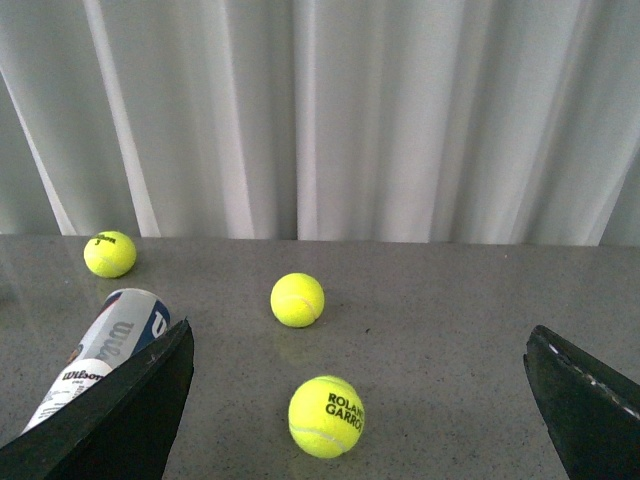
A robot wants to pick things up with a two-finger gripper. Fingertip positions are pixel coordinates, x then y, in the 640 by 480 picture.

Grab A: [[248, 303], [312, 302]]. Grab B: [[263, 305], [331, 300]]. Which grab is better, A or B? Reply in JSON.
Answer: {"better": "B", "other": "finger_hits_object"}

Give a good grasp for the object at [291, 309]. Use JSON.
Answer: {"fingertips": [[266, 301], [328, 301]]}

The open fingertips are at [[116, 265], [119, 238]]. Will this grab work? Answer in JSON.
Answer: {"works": false, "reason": "blocked"}

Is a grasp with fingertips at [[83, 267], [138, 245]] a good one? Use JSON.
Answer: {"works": true}

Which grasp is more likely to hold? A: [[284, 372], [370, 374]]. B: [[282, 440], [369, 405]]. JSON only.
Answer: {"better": "B", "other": "misses"}

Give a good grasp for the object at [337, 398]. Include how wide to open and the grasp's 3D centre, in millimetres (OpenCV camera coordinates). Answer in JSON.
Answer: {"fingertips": [[277, 417], [375, 421]], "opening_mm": 87, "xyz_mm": [5, 156, 354]}

